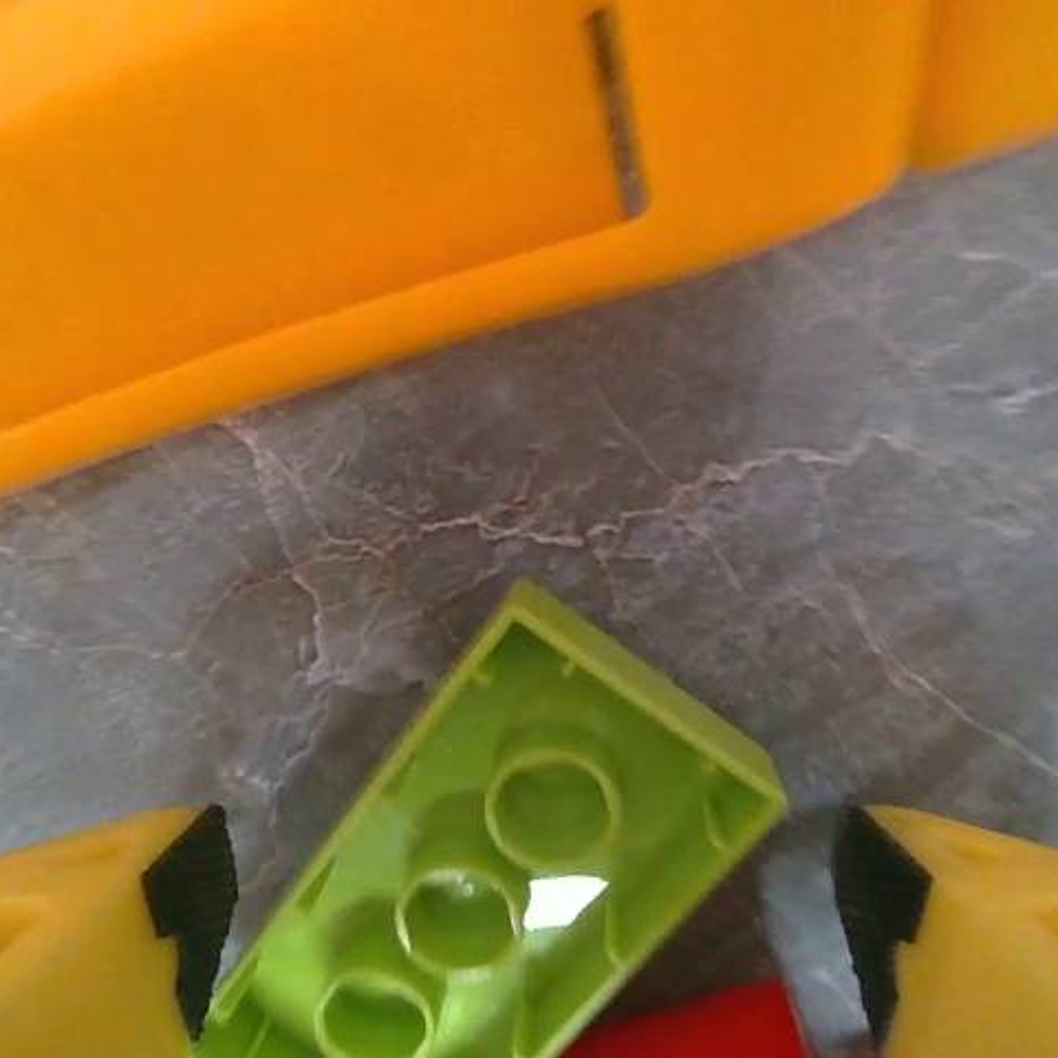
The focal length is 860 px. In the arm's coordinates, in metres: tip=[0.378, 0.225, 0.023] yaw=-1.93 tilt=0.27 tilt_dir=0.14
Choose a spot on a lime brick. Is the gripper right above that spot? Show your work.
Lime brick: at (547, 851)
Going straight down, the gripper lands at: (534, 845)
Offset right in the image ≈ 0.002 m
Offset up in the image ≈ 0.003 m
Image right, in the arm's axes = (cos(yaw), sin(yaw)) = (cos(-1.93), sin(-1.93)) = (-0.352, -0.936)
Image up, in the arm's axes = (-sin(yaw), cos(yaw)) = (0.936, -0.352)
Move = offset right × image right + offset up × image up = 0.002 × (-0.352, -0.936) + 0.003 × (0.936, -0.352) = (0.002, -0.003) m
New position = tip + move = (0.378, 0.225) + (0.002, -0.003) = (0.380, 0.222) m
Distance to move = √(0.002² + (-0.003)²) = 0.004 m
Lined up (within 0.02 m)? 0.004 < 0.02, so yes
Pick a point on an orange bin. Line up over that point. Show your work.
Orange bin: at (369, 175)
Going straight down, the gripper lands at: (534, 845)
Offset right in the image ≈ -0.004 m
Offset up in the image ≈ 0.062 m
Image right, in the arm's axes = (cos(yaw), sin(yaw)) = (cos(-1.93), sin(-1.93)) = (-0.352, -0.936)
Image up, in the arm's axes = (-sin(yaw), cos(yaw)) = (0.936, -0.352)
Move = offset right × image right + offset up × image up = -0.004 × (-0.352, -0.936) + 0.062 × (0.936, -0.352) = (0.059, -0.018) m
New position = tip + move = (0.378, 0.225) + (0.059, -0.018) = (0.437, 0.207) m
Distance to move = √(0.059² + (-0.018)²) = 0.062 m
Lined up to begin with (within 0.02 m)? 0.062 ≥ 0.02, so no
